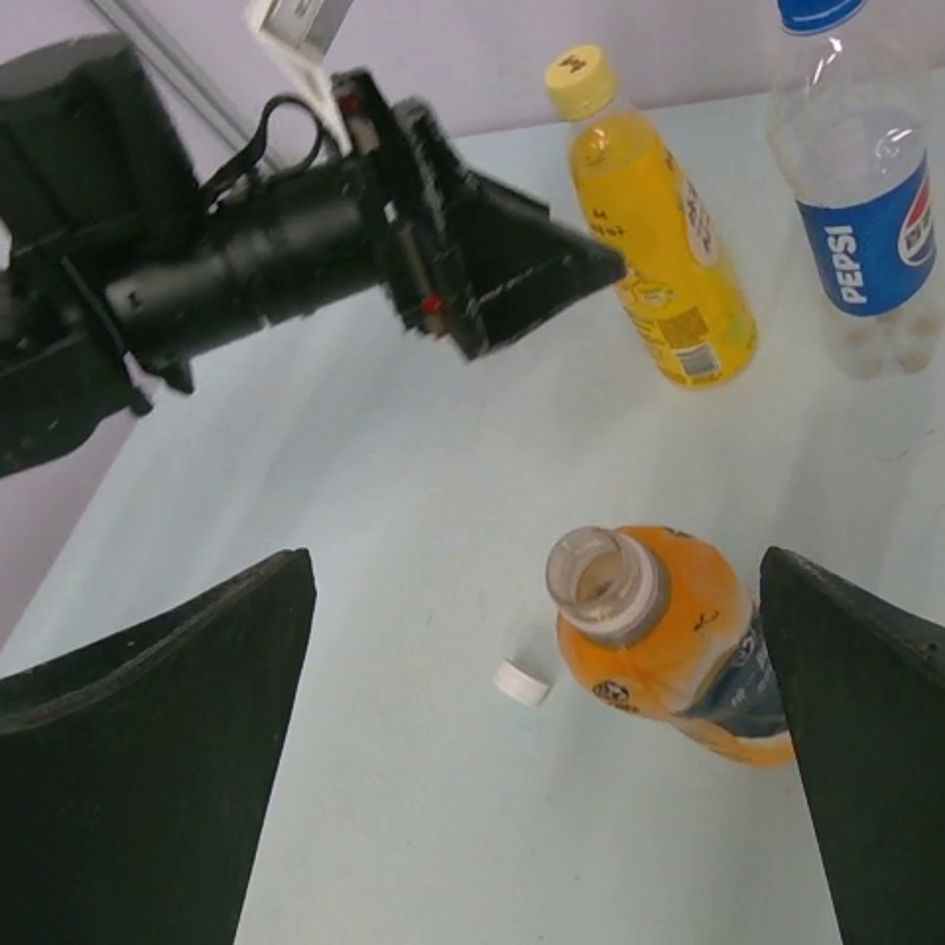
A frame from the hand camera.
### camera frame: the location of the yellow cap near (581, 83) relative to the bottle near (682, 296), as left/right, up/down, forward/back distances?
left 6.0 cm, then up 7.2 cm, then back 8.8 cm

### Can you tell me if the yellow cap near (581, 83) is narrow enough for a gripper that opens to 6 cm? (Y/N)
Y

